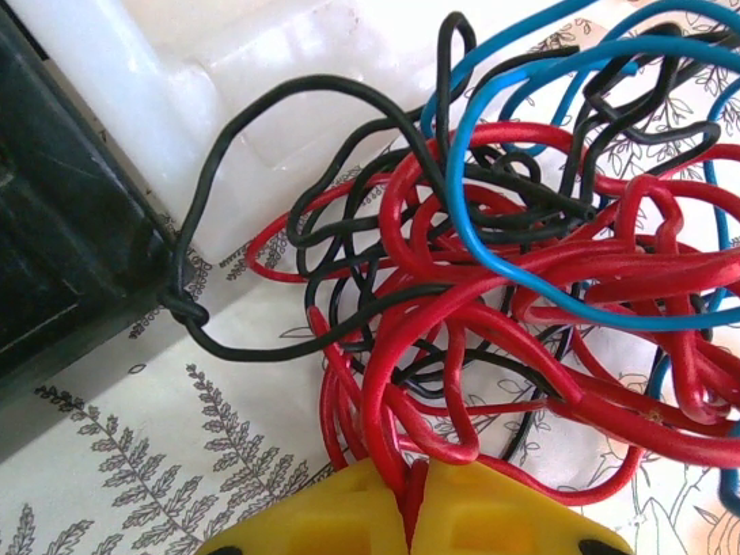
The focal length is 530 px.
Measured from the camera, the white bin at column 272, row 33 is five inches away.
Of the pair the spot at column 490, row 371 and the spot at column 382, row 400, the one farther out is the spot at column 490, row 371.
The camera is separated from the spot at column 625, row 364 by five inches.
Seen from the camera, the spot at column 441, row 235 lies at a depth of four inches.
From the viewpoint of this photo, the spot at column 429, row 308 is three inches away.
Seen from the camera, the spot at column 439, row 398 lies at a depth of four inches.
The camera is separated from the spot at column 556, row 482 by four inches.
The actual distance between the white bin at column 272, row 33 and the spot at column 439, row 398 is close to four inches.
